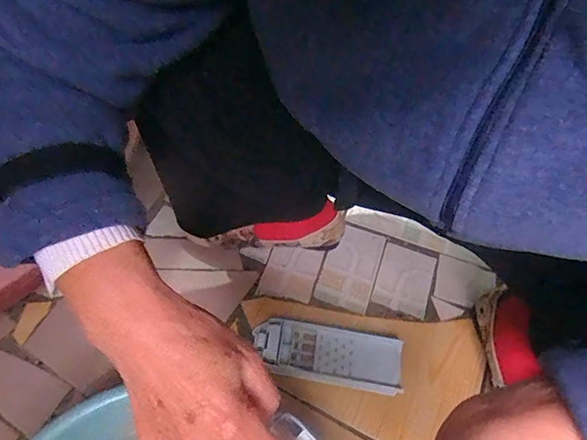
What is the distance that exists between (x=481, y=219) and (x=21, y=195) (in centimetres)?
25.2

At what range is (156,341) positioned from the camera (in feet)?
0.774

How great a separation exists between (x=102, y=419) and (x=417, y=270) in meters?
0.465

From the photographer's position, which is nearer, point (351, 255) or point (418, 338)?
point (418, 338)

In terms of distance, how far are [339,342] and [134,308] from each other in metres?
0.382

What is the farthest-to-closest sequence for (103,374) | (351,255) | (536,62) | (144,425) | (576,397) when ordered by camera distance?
(351,255) → (103,374) → (144,425) → (576,397) → (536,62)

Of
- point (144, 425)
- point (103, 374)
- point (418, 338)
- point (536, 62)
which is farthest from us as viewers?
point (418, 338)

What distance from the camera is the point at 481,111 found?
209mm

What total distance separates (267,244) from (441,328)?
26.8cm

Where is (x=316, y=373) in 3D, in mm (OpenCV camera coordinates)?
(28, 192, 545)

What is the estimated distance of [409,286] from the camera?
647 millimetres

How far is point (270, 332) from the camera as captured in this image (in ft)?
1.852

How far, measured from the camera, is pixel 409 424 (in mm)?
538

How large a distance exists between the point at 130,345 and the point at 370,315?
0.425 m

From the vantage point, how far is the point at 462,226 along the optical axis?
0.243m

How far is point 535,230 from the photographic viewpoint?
22.2cm

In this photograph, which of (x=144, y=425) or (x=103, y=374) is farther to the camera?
(x=103, y=374)

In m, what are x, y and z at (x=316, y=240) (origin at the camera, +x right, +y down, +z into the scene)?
(0.033, 0.029, 0.630)

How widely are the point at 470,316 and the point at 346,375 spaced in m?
0.203

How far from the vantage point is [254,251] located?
0.647 metres

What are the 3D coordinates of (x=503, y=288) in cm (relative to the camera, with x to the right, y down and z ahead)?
(26.5, 8.7, 57.0)

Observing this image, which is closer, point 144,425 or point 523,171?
point 523,171

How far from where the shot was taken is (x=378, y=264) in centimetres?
66.2
